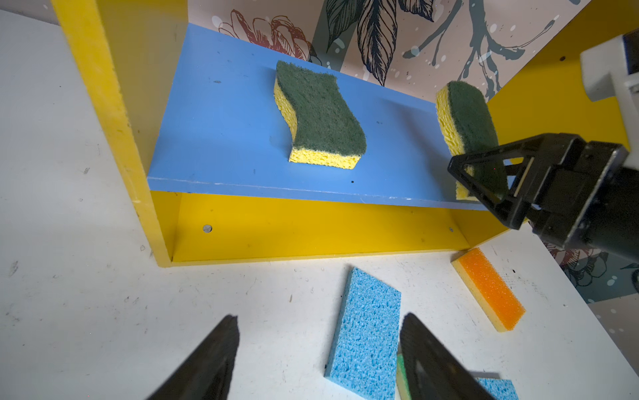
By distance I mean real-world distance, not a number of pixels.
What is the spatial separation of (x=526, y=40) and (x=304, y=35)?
1.878 ft

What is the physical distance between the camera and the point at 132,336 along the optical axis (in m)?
0.20

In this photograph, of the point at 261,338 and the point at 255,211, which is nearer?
the point at 261,338

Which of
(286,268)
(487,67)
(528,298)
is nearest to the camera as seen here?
(286,268)

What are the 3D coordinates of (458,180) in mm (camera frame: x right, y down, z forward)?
(135, -13, 217)

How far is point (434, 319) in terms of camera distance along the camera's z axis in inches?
12.88

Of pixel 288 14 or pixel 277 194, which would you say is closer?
pixel 277 194

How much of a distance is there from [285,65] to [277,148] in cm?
9.2

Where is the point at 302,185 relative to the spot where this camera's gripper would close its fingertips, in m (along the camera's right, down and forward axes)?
(-0.012, -0.058, 0.084)

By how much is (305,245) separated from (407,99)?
0.27m

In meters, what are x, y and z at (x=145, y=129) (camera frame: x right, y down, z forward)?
(-0.098, -0.034, 0.128)

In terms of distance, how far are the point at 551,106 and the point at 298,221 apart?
1.347 feet

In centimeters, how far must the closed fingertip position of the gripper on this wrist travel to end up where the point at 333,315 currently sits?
20.3

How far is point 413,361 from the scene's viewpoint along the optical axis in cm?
8.2

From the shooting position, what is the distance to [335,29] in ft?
1.59

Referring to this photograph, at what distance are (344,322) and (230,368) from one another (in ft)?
0.65

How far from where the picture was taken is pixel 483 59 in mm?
597

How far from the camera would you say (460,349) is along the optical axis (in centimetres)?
31.6

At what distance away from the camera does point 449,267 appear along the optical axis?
395 mm

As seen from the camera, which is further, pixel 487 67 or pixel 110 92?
pixel 487 67

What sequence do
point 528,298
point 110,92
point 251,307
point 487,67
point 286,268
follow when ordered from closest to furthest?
point 110,92 < point 251,307 < point 286,268 < point 528,298 < point 487,67

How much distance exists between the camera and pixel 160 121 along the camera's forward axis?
155 mm

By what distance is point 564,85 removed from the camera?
1.062 ft

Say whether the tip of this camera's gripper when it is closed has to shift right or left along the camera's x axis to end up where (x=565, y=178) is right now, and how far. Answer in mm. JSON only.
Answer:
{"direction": "right", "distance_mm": 162}

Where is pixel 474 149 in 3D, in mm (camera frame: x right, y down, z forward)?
(148, -40, 212)

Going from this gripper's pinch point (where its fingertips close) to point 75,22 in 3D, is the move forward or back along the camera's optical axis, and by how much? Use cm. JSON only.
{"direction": "back", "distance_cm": 2.0}
